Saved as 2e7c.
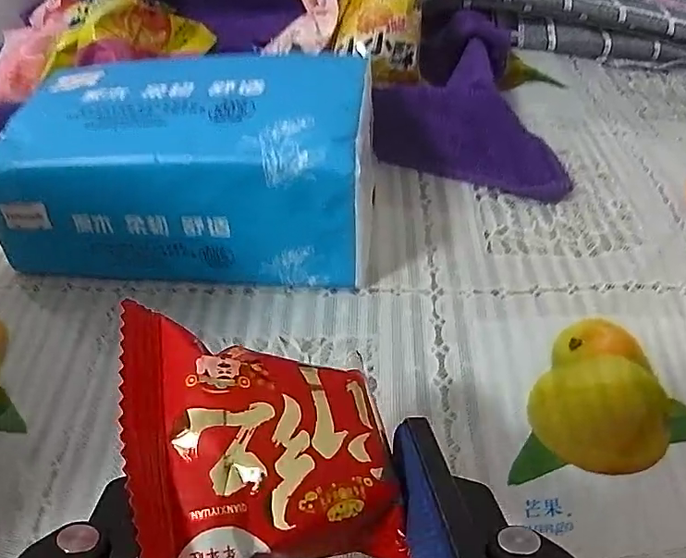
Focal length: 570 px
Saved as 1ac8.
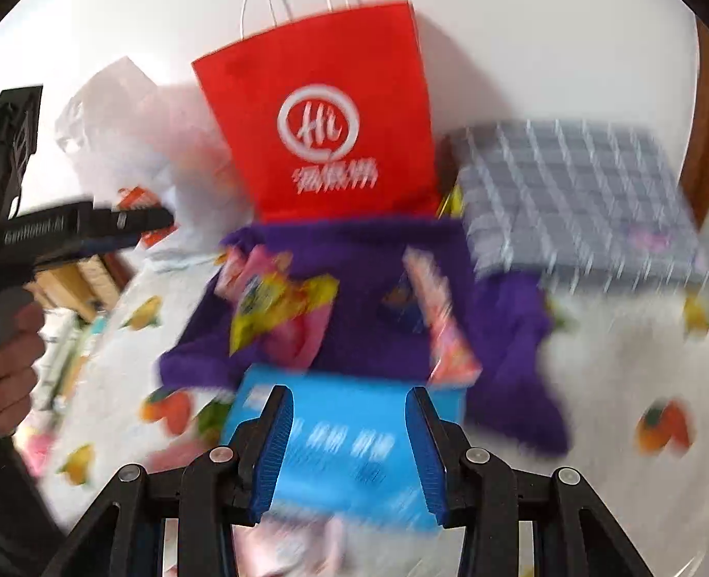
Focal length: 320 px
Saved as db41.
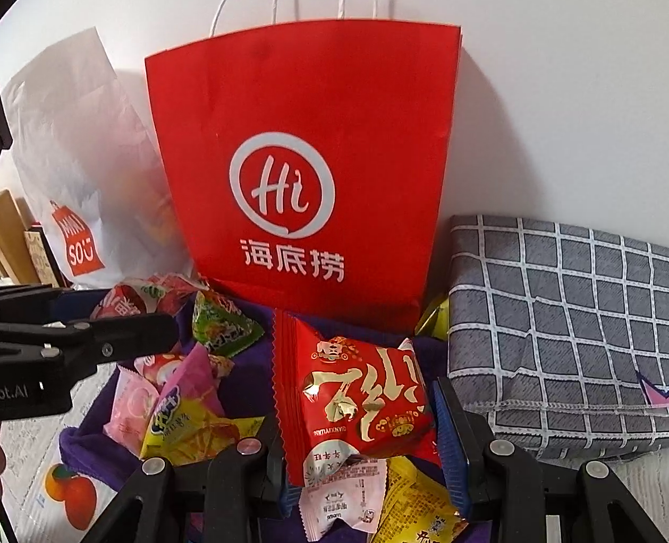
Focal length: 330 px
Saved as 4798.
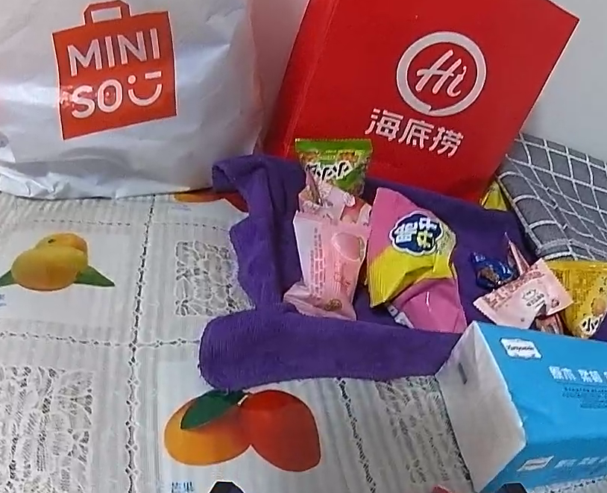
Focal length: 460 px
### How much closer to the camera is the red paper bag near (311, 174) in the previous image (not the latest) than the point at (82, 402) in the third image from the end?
8.6 centimetres

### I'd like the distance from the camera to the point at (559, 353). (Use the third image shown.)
about 21.6 centimetres

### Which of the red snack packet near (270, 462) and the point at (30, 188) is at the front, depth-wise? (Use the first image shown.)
the red snack packet near (270, 462)

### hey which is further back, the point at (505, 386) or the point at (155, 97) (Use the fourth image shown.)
the point at (155, 97)

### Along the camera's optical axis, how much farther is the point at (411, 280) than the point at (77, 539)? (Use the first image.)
about 14.6 centimetres

